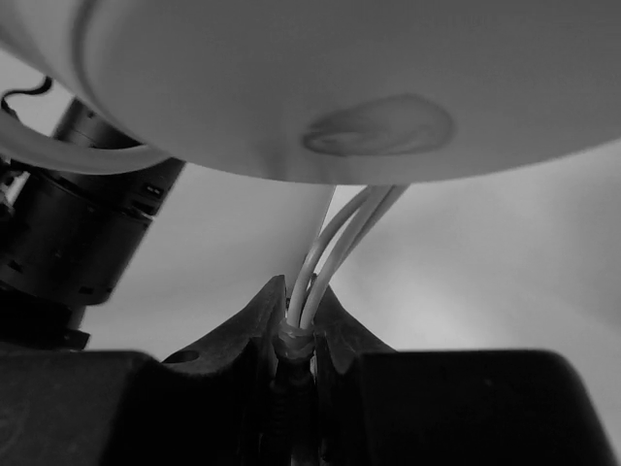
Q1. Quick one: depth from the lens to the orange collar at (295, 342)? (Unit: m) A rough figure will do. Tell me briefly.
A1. Around 0.10 metres.

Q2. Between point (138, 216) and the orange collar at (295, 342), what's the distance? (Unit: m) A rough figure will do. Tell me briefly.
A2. It's about 0.12 metres.

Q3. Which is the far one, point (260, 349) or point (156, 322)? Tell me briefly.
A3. Point (156, 322) is farther.

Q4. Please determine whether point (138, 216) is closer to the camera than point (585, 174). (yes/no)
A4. yes

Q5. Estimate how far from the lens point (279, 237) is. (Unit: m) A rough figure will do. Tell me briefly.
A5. About 0.62 metres from the camera.

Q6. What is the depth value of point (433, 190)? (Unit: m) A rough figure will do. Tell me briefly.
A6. The depth is 0.35 metres.

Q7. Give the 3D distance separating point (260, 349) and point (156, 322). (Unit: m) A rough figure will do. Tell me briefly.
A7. Best guess: 0.59 metres.

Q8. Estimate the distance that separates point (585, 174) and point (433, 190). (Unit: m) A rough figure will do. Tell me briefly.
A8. Approximately 0.14 metres.

